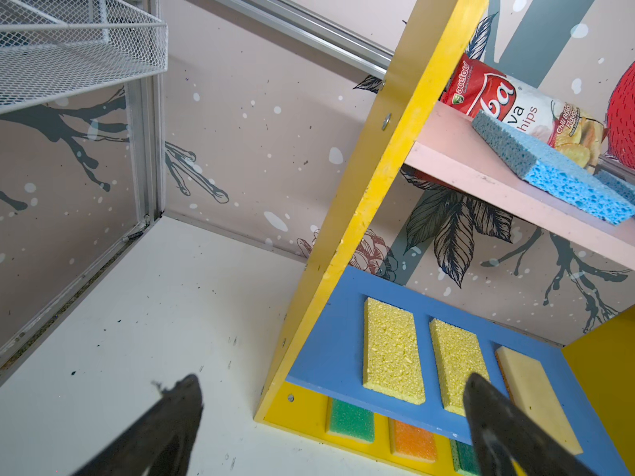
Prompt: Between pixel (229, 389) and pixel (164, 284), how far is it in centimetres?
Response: 21.0

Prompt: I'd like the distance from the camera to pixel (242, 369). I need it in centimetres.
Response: 43.3

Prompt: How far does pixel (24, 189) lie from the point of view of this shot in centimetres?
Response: 35.9

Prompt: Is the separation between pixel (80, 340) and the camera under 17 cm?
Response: No.

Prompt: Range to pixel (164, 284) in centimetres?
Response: 49.0

